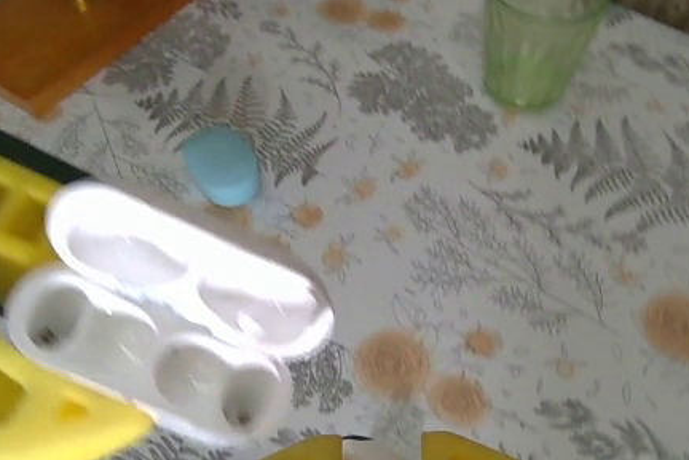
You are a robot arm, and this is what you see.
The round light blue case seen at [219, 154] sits 40.7 centimetres from the camera.
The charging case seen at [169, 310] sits 13.0 centimetres from the camera.
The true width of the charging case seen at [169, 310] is 5.3 centimetres.
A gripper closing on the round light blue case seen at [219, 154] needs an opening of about 4.3 centimetres.
